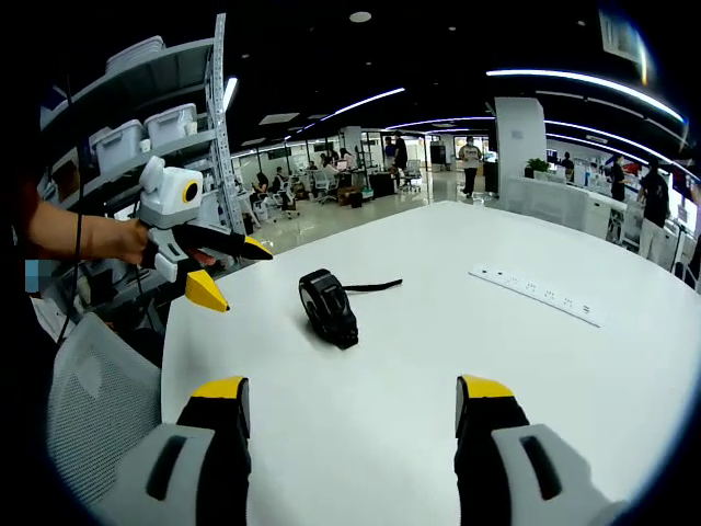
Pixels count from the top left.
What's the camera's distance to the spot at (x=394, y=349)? The camera is 0.283 m from the spot at (x=394, y=349).
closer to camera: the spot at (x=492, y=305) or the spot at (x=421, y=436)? That's the spot at (x=421, y=436).
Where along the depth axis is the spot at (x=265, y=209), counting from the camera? Its depth is about 4.330 m.
